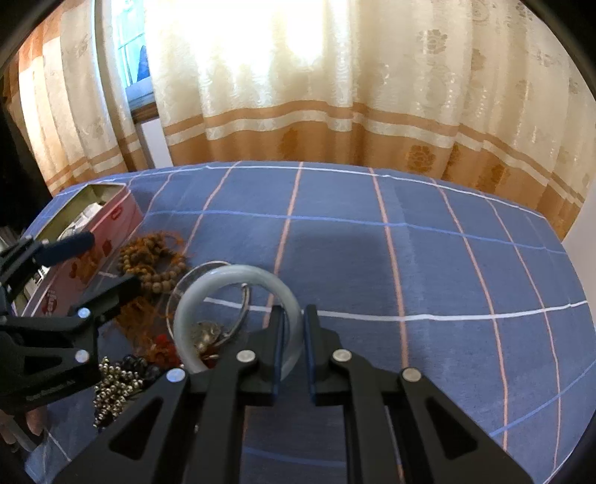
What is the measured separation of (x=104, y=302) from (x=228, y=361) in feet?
0.286

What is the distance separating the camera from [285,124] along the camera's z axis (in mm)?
543

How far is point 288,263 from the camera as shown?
17.5 centimetres

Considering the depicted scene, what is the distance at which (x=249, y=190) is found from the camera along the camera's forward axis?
241 mm

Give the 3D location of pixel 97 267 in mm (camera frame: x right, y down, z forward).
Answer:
(-207, 15, 179)

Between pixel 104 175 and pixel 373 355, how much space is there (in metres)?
0.930

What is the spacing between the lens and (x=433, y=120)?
0.423 m

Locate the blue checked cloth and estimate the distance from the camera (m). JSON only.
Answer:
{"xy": [410, 242], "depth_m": 0.182}

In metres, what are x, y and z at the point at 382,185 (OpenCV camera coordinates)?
(0.105, -0.078, 0.239)

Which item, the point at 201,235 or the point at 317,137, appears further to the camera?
the point at 317,137

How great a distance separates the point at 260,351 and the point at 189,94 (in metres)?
0.713

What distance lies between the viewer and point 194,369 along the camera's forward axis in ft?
0.357

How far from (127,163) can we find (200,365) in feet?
2.807

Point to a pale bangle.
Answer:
(238,317)

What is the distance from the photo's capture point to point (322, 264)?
0.565 feet

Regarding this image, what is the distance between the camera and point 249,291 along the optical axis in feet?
0.527

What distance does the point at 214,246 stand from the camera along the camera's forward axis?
192 millimetres

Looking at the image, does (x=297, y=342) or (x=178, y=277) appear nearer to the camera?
(x=297, y=342)

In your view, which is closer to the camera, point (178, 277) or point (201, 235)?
point (178, 277)
